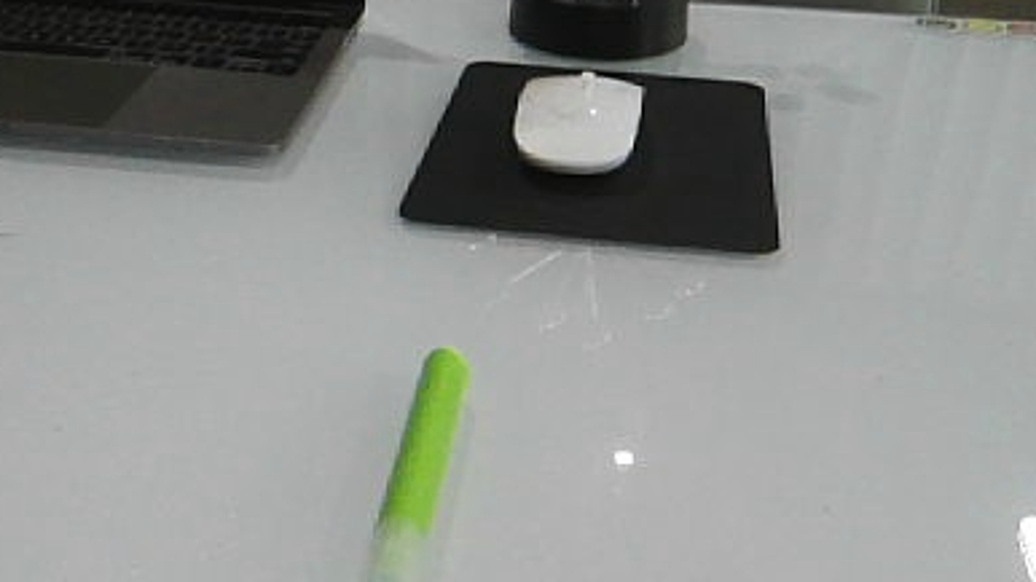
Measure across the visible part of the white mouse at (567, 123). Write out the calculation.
True size ≈ 5.7 cm
Edge pixels: (513, 123), (637, 123)
Apparent size = 637 - 513 = 124 px
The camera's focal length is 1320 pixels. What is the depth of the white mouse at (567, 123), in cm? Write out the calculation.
Distance from the camera = focal length · true size / apparent size = 1320 · 5.7 / 124 = 60.7 cm
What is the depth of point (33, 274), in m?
0.518
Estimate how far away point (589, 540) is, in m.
0.393
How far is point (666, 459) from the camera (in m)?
0.429
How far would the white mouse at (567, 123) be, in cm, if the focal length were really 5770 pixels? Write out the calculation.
Distance from the camera = focal length · true size / apparent size = 5770 · 5.7 / 124 = 265.2 cm
